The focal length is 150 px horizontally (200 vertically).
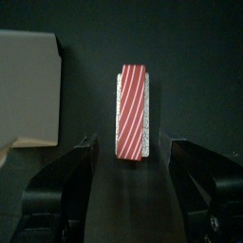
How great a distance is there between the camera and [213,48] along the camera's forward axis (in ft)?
0.55

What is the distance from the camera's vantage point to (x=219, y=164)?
81 mm

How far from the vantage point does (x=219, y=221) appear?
70mm

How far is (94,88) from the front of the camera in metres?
0.19

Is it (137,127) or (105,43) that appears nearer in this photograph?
(137,127)

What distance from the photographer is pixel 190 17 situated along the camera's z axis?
0.586 feet

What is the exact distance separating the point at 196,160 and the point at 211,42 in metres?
0.13

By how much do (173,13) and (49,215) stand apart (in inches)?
7.88

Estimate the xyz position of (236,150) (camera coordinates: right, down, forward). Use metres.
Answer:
(0.115, 0.023, 0.150)

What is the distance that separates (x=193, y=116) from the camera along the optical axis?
0.533 ft

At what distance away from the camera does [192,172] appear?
0.09 meters

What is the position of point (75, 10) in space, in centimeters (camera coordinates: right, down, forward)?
(-6.6, -11.8, 21.0)

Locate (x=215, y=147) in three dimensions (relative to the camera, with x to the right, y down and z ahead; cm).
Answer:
(9.8, 2.1, 15.4)

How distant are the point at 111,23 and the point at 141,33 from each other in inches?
1.64

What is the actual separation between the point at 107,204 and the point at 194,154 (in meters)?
0.11

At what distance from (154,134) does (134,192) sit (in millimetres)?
52

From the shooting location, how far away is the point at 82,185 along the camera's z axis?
113mm

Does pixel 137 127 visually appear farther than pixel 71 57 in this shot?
No

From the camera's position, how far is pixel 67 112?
0.622 ft
